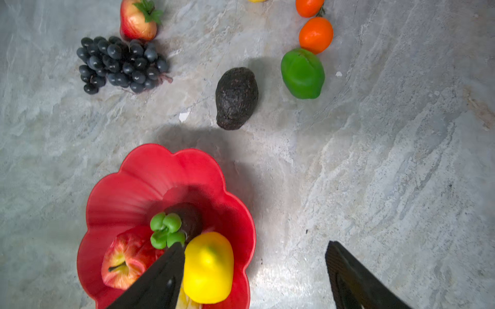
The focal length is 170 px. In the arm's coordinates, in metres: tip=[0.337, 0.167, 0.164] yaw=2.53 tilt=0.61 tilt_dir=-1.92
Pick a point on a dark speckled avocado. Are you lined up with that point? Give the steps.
Dark speckled avocado: pixel (236, 94)
Where the gripper would land if lowered straight down: (272, 204)
Error right in the picture: about -0.039 m
Error up in the picture: about 0.132 m
Picture right, in the arm's axes = (cos(yaw), sin(yaw)) = (cos(2.53), sin(2.53)) = (-0.819, 0.574)
Picture up, in the arm's axes = (-sin(yaw), cos(yaw)) = (-0.574, -0.819)
Move = error right * picture right + error up * picture up = -0.039 * (-0.819, 0.574) + 0.132 * (-0.574, -0.819) = (-0.044, -0.130) m
Target = tip + move = (0.337, 0.167) + (-0.044, -0.130) = (0.293, 0.037) m
Length of the move = sqrt((-0.044)^2 + (-0.130)^2) = 0.137 m
Lined up (within 0.02 m)? 0.137 >= 0.02, so no
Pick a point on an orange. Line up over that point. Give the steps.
Orange: pixel (317, 31)
Where the gripper would land if lowered straight down: (272, 204)
Error right in the picture: about 0.064 m
Error up in the picture: about 0.208 m
Picture right, in the arm's axes = (cos(yaw), sin(yaw)) = (cos(2.53), sin(2.53)) = (-0.819, 0.574)
Picture up, in the arm's axes = (-sin(yaw), cos(yaw)) = (-0.574, -0.819)
Move = error right * picture right + error up * picture up = 0.064 * (-0.819, 0.574) + 0.208 * (-0.574, -0.819) = (-0.172, -0.134) m
Target = tip + move = (0.337, 0.167) + (-0.172, -0.134) = (0.165, 0.033) m
Length of the move = sqrt((-0.172)^2 + (-0.134)^2) = 0.218 m
Lined up before the move (within 0.02 m)? 0.218 >= 0.02, so no
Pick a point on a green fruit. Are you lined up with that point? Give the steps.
Green fruit: pixel (303, 73)
Where the gripper would land if lowered straight down: (272, 204)
Error right in the picture: about 0.044 m
Error up in the picture: about 0.154 m
Picture right, in the arm's axes = (cos(yaw), sin(yaw)) = (cos(2.53), sin(2.53)) = (-0.819, 0.574)
Picture up, in the arm's axes = (-sin(yaw), cos(yaw)) = (-0.574, -0.819)
Move = error right * picture right + error up * picture up = 0.044 * (-0.819, 0.574) + 0.154 * (-0.574, -0.819) = (-0.124, -0.101) m
Target = tip + move = (0.337, 0.167) + (-0.124, -0.101) = (0.213, 0.066) m
Length of the move = sqrt((-0.124)^2 + (-0.101)^2) = 0.160 m
Lined up (within 0.02 m)? 0.160 >= 0.02, so no
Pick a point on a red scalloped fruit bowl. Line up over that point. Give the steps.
Red scalloped fruit bowl: pixel (160, 178)
Where the gripper would land if lowered straight down: (272, 204)
Error right in the picture: about -0.170 m
Error up in the picture: about 0.035 m
Picture right, in the arm's axes = (cos(yaw), sin(yaw)) = (cos(2.53), sin(2.53)) = (-0.819, 0.574)
Picture up, in the arm's axes = (-sin(yaw), cos(yaw)) = (-0.574, -0.819)
Move = error right * picture right + error up * picture up = -0.170 * (-0.819, 0.574) + 0.035 * (-0.574, -0.819) = (0.119, -0.126) m
Target = tip + move = (0.337, 0.167) + (0.119, -0.126) = (0.456, 0.041) m
Length of the move = sqrt(0.119^2 + (-0.126)^2) = 0.173 m
Lined up before the move (within 0.02 m)? 0.173 >= 0.02, so no
